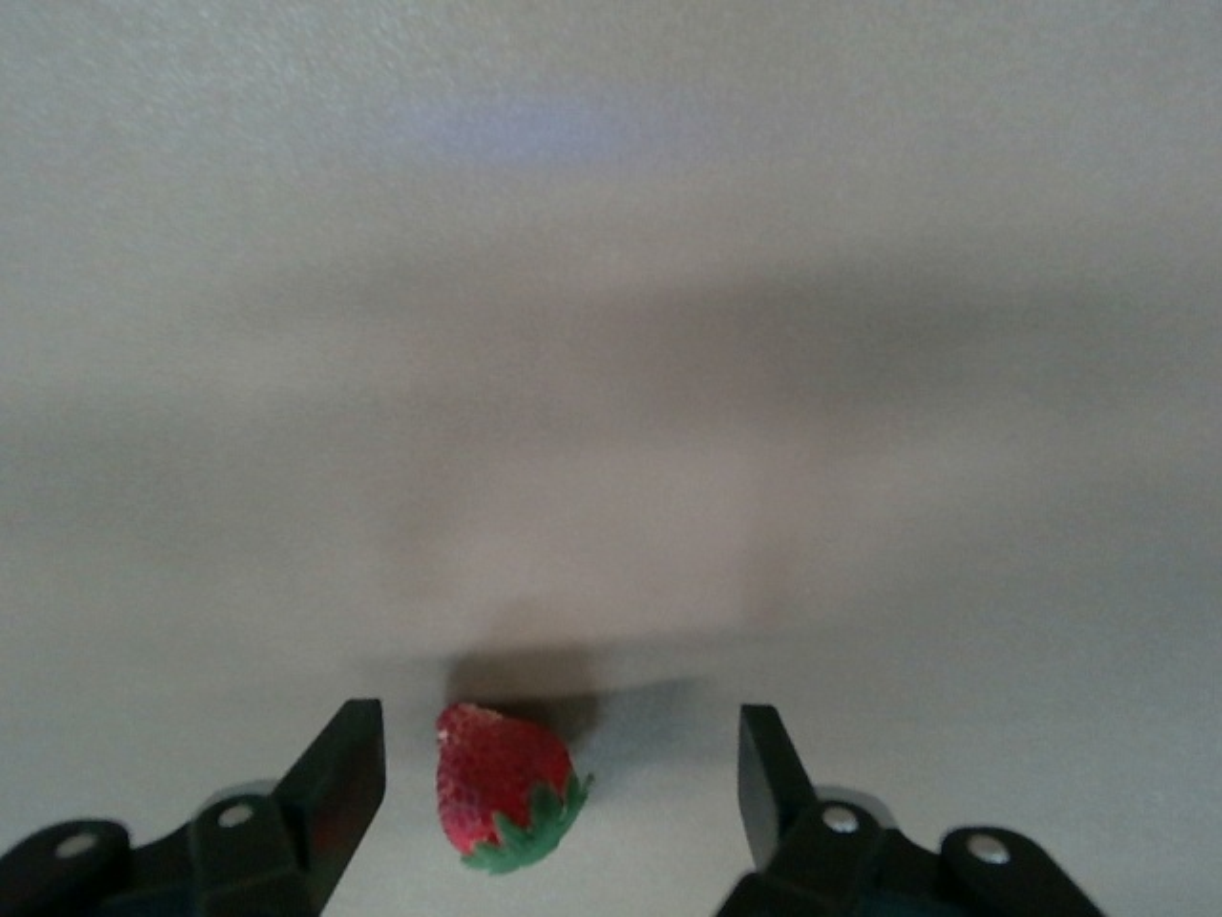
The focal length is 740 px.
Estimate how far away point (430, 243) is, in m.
0.138
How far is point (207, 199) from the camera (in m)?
0.136
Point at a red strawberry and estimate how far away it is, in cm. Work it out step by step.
Location: (510, 793)
Opposite edges: (438, 788), (587, 788)
Span in the image = 587 - 438 = 149 px
Real span: about 3.3 cm
Distance from the camera = focal length * real span / span in the image = 740 * 3.3 / 149 = 16.4 cm
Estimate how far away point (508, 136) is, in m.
0.131
